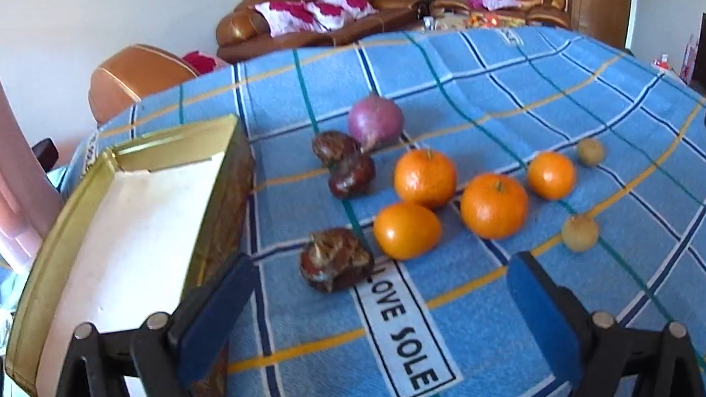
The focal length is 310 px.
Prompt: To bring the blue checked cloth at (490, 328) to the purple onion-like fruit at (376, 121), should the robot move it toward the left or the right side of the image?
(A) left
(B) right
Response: A

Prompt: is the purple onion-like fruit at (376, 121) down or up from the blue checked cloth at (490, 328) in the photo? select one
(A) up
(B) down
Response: A

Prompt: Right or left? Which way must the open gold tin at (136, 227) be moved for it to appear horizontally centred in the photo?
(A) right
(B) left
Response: A

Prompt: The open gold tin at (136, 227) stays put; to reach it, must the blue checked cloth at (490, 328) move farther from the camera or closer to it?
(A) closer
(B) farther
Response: B

